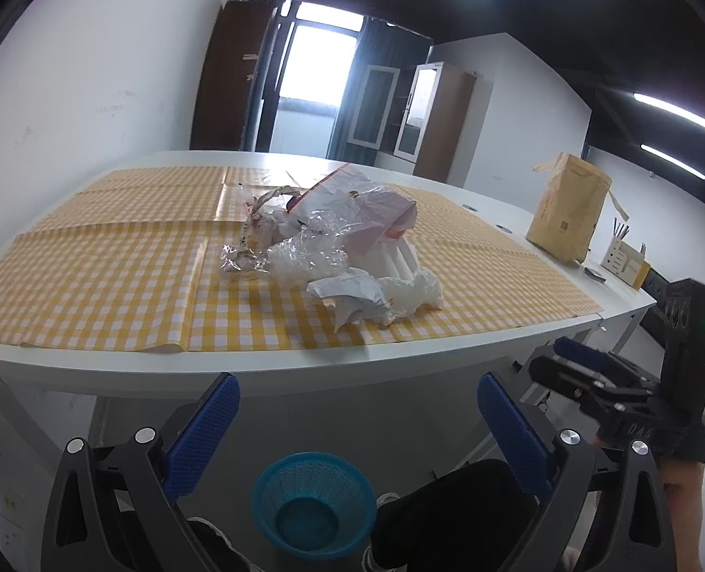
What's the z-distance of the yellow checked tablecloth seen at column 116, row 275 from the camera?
25.1 centimetres
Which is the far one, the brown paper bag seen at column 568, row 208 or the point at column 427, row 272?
the brown paper bag seen at column 568, row 208
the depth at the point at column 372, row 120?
313.0 centimetres
